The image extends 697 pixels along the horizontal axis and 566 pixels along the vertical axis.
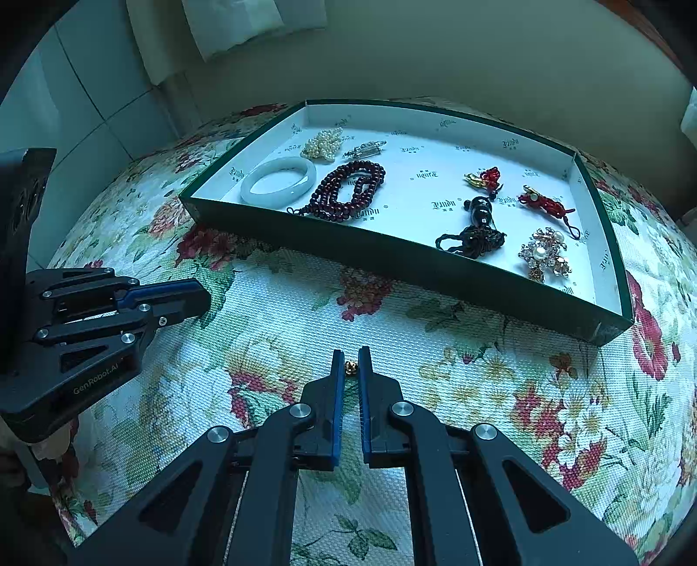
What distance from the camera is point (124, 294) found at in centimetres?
11.5

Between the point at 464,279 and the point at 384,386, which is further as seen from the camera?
the point at 464,279

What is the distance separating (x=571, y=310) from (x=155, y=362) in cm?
25.3

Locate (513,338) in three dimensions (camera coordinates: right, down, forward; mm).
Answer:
(91, 26, 129)

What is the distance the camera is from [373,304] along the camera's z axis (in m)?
0.15

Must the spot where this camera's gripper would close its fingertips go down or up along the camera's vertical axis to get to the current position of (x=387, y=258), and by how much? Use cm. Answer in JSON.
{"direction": "up", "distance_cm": 5.4}

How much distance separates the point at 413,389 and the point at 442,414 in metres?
0.02

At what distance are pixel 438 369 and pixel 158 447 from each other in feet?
0.56

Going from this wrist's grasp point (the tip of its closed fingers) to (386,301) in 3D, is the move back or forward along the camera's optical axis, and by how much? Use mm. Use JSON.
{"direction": "forward", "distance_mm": 21}

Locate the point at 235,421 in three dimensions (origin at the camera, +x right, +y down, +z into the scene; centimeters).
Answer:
(-6.1, 6.8, 11.9)

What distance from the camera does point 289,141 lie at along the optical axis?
277 millimetres

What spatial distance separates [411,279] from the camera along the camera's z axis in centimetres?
15.0

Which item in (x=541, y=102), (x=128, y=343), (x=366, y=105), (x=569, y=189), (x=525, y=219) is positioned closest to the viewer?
(x=128, y=343)

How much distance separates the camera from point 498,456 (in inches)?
2.01

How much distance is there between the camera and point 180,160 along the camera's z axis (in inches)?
12.43

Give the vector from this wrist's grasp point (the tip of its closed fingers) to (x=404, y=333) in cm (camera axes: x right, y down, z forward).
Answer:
(2.7, -1.4, 0.9)

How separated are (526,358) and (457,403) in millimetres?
49

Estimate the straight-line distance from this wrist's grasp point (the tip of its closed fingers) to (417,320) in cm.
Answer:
4.3

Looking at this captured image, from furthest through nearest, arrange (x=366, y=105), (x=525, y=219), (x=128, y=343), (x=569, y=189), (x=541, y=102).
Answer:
(x=541, y=102)
(x=366, y=105)
(x=569, y=189)
(x=525, y=219)
(x=128, y=343)

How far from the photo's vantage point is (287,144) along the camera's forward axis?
0.27m

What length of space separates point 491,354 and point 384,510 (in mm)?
96

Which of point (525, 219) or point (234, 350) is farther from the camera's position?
point (525, 219)

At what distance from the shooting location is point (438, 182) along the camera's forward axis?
8.04 inches

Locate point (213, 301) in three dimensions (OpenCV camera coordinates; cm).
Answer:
(-9.3, 0.7, 16.2)

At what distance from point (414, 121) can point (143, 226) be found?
329 millimetres

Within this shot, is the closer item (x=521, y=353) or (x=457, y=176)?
(x=521, y=353)

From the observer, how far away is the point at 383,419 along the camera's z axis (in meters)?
0.07
